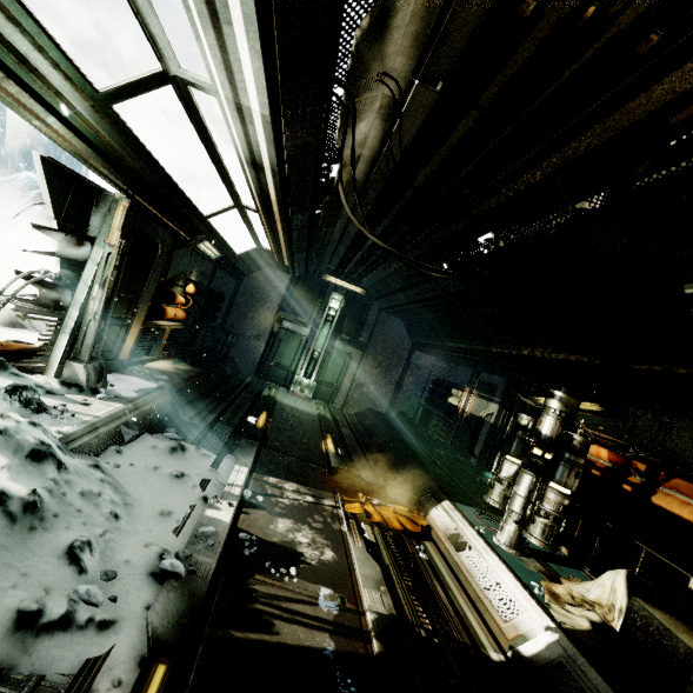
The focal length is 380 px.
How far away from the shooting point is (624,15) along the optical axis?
7.86 feet

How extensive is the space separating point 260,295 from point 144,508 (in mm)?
10745

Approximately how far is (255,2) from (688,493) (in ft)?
22.9

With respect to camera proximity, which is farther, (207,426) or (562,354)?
(207,426)

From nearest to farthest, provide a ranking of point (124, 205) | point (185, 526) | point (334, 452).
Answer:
point (185, 526) → point (124, 205) → point (334, 452)

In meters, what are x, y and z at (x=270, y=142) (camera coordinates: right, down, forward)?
(-0.81, -2.16, 3.91)

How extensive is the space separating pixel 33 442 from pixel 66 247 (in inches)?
115

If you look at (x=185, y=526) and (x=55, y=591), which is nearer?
(x=55, y=591)

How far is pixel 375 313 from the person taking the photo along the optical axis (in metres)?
14.5

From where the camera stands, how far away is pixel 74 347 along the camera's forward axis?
5180mm

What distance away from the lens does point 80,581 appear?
263 cm

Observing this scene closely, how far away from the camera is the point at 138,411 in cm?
547

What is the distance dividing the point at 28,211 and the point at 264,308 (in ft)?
37.9

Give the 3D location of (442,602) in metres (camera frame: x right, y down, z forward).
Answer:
(1.08, 2.89, 4.36)

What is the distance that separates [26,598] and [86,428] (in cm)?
220

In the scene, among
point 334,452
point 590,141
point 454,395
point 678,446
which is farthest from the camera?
point 454,395

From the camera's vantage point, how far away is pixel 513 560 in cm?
525

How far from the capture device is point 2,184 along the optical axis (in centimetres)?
1683

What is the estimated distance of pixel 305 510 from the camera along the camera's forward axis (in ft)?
17.4

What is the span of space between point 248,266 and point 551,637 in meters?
11.4

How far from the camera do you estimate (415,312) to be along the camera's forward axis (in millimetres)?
11437

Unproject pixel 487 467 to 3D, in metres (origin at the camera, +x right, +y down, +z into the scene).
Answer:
(3.53, 3.03, 9.63)

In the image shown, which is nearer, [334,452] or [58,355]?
[58,355]
